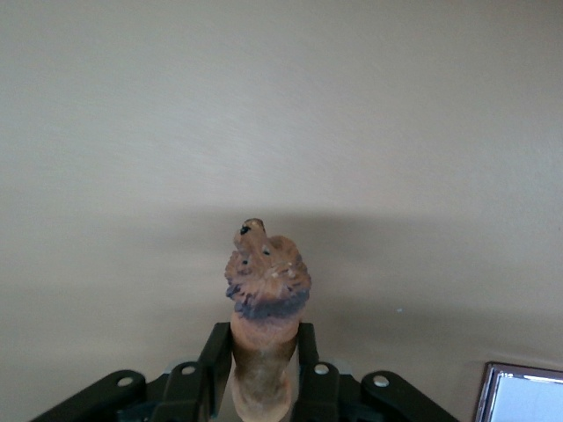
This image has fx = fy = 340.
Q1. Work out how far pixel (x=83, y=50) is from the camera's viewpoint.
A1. Roughly 22.4 cm

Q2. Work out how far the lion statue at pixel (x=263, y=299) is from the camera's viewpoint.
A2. Roughly 12.1 cm

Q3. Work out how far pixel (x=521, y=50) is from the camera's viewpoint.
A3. Roughly 23.3 cm

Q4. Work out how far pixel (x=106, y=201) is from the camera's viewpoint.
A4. Roughly 23.4 cm

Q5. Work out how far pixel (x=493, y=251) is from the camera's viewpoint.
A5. Roughly 24.6 cm

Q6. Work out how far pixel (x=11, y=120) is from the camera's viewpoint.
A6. Roughly 22.6 cm

